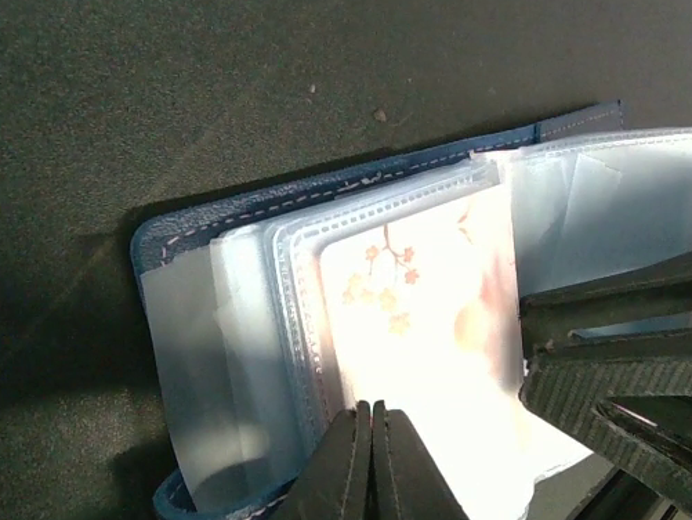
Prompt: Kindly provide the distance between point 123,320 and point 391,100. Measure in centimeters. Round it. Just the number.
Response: 7

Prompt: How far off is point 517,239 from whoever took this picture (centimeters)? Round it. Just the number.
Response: 13

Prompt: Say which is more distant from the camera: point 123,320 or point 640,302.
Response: point 640,302

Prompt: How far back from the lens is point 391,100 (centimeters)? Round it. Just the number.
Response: 11

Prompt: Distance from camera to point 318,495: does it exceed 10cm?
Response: Nope.

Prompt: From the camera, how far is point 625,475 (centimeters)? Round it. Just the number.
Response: 23

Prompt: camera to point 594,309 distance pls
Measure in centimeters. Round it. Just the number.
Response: 13

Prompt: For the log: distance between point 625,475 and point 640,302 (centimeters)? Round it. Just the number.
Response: 14

